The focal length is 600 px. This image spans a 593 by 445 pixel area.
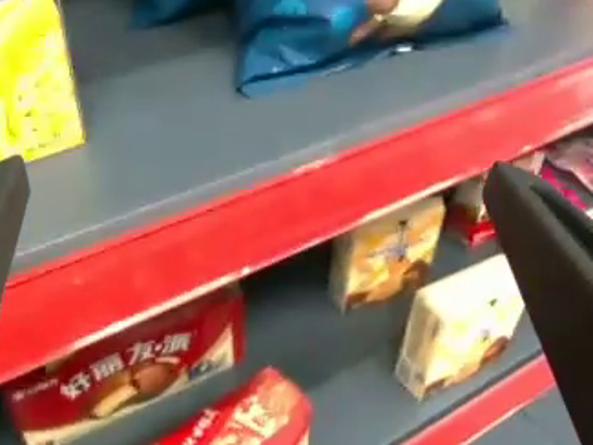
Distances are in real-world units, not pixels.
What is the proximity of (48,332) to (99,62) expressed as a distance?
0.678 ft

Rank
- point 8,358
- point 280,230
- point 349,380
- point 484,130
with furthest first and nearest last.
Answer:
point 349,380 → point 484,130 → point 280,230 → point 8,358

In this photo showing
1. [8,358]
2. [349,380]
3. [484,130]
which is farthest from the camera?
[349,380]

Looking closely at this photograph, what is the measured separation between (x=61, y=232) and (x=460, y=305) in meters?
0.461

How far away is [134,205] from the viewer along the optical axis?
277 mm

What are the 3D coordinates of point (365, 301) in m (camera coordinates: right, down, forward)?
(0.086, 0.101, 0.784)

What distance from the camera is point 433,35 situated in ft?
1.328

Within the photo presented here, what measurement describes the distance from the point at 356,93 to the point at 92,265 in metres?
0.188

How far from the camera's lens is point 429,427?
2.240 feet

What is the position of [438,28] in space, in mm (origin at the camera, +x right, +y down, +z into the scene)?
(92, -128, 400)

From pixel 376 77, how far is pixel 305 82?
0.147ft

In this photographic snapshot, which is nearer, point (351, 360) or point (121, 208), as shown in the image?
point (121, 208)

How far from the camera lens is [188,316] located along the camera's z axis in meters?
0.619

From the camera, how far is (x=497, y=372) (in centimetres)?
73.0

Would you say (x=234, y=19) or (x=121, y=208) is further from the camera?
(x=234, y=19)

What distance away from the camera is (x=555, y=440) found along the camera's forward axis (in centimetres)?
87.5

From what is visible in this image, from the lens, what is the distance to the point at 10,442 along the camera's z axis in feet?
1.986

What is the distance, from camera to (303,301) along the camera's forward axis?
2.549ft

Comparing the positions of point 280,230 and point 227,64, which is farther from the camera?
point 227,64

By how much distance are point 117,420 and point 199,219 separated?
435 mm

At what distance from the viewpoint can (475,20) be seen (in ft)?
1.349

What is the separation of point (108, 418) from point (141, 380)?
56 mm

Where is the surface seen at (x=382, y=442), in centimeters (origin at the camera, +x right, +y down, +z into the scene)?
(8.9, 23.4, 66.1)
